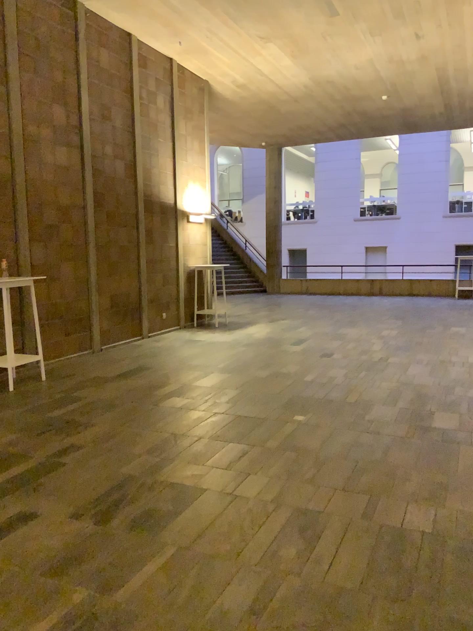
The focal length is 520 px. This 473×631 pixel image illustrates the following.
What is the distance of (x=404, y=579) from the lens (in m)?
2.28

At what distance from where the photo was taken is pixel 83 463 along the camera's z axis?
3572mm

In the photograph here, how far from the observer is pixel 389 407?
4598 millimetres

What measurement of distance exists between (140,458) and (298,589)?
66.8 inches

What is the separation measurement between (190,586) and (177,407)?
102 inches

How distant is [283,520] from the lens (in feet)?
9.20

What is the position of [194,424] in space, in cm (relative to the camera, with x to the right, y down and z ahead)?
(-34, 95, 434)

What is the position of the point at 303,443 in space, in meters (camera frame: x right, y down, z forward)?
(0.50, 0.99, 3.86)

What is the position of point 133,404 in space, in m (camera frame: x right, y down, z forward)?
(-0.95, 0.89, 4.88)

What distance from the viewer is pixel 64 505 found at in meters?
3.00

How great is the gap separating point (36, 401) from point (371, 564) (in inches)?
140

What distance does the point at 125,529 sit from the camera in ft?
8.92

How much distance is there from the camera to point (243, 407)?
15.6ft

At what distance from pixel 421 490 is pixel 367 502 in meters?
0.39

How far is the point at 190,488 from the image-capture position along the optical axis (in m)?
3.19

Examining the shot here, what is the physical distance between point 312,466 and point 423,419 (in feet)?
4.29

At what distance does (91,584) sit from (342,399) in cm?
306

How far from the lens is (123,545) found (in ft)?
8.47
